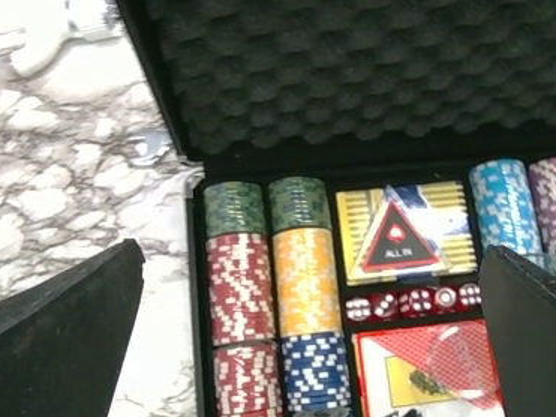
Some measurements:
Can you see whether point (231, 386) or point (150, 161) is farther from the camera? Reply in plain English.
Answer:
Point (150, 161) is farther.
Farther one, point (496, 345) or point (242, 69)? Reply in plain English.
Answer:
Point (242, 69) lies farther out.
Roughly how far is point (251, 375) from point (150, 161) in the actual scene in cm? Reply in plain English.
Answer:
I'd say 17.9 cm.
